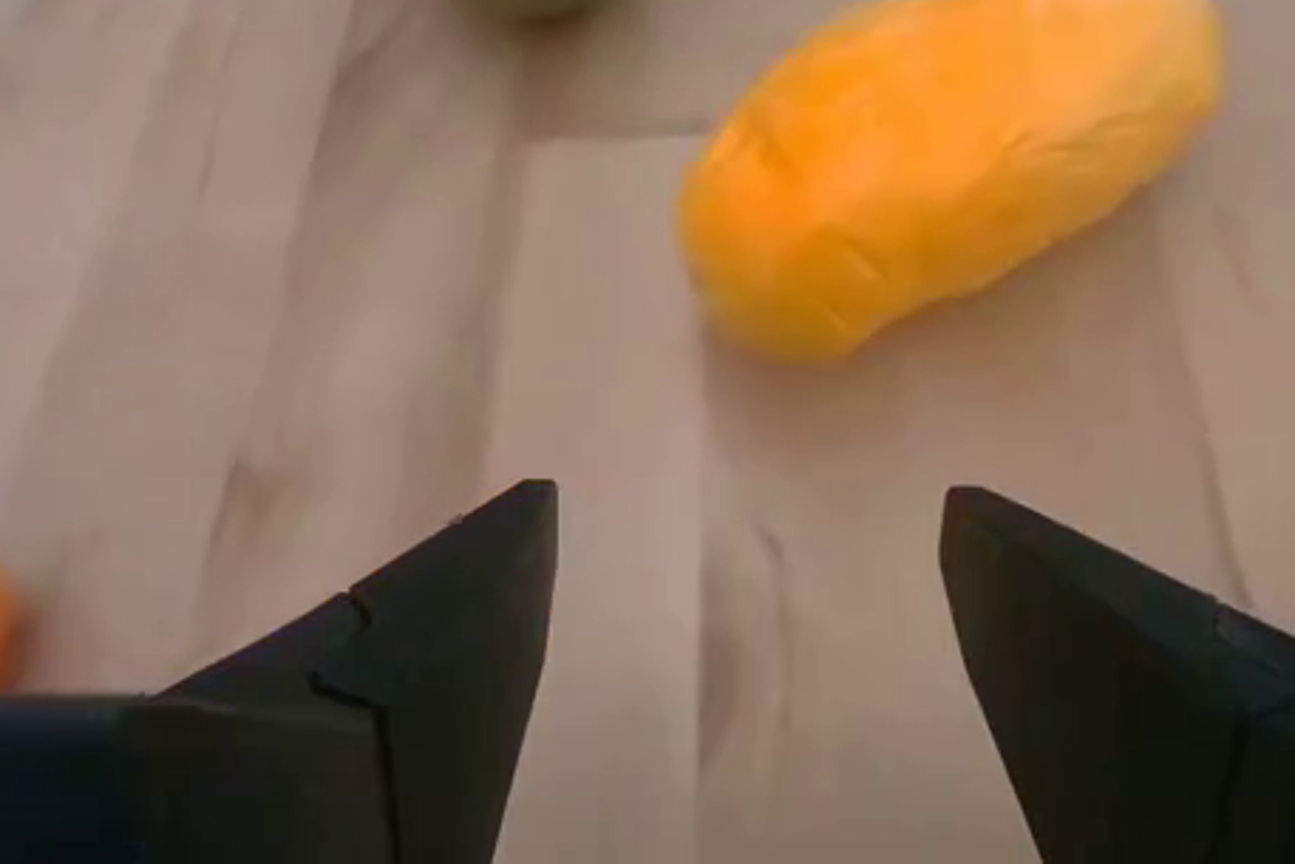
the yellow oblong fruit located at (967, 117) grip opening: 5.1 cm
distance from camera to the yellow oblong fruit located at (967, 117): 14.4 cm
